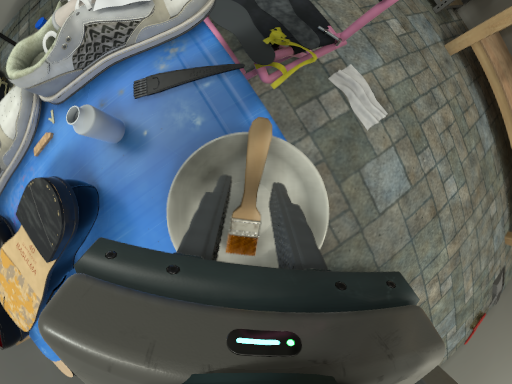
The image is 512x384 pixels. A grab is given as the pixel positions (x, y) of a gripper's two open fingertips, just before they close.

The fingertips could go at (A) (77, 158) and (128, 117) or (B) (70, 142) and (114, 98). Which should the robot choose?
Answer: B

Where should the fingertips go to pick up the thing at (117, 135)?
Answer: [[83, 147], [102, 98]]

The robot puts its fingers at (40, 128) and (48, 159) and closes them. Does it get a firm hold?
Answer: No

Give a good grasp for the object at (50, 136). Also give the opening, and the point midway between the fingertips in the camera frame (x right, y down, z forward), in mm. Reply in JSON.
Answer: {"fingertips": [[41, 133], [47, 152]], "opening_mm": 37, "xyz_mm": [-313, -72, 224]}

